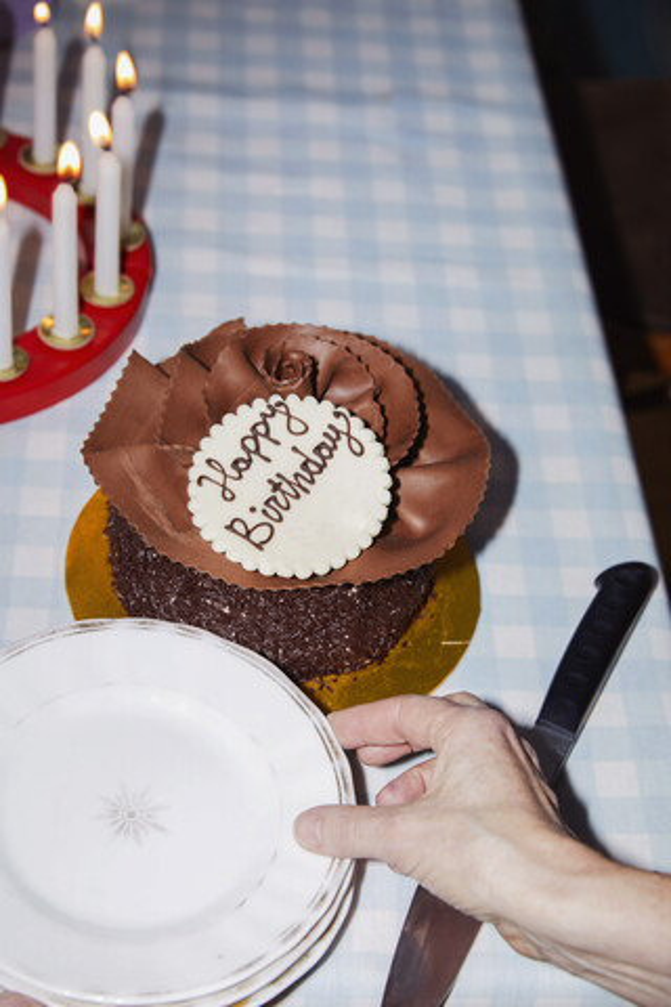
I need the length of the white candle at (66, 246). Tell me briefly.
around 10.9 cm
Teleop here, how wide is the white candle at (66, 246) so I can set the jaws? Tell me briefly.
roughly 1.3 cm
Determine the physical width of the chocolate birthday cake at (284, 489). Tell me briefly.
It measures about 19.4 cm.
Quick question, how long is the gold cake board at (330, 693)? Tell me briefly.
It measures roughly 21.7 cm.
